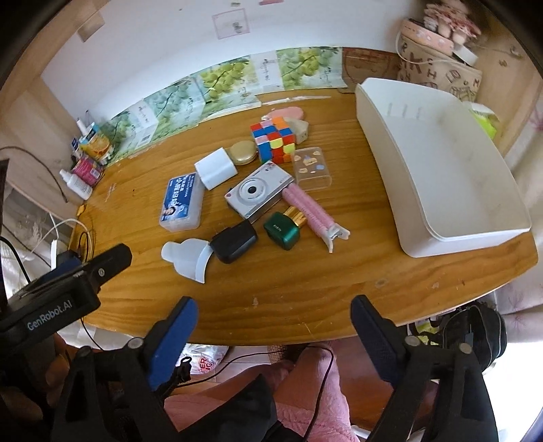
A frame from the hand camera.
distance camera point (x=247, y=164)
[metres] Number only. 0.331
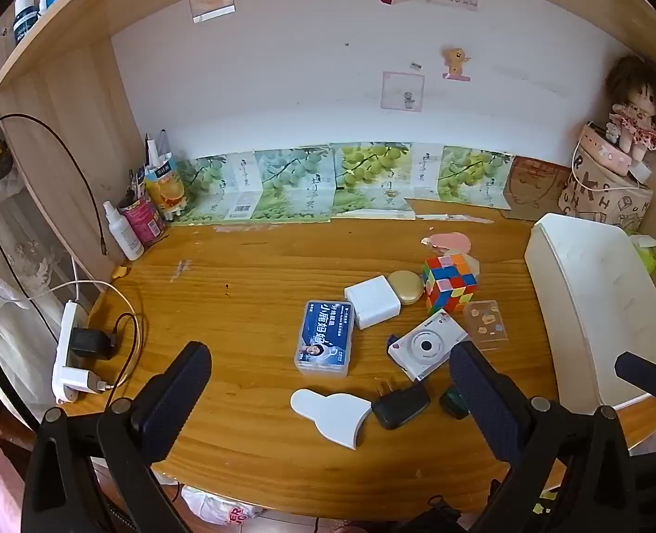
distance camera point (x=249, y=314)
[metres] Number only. 0.382
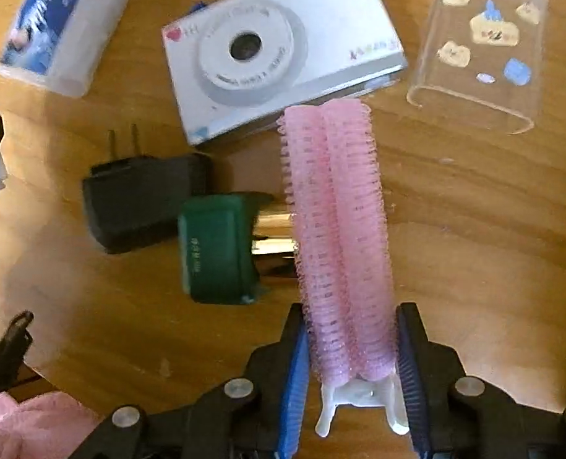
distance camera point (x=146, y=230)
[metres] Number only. 0.140
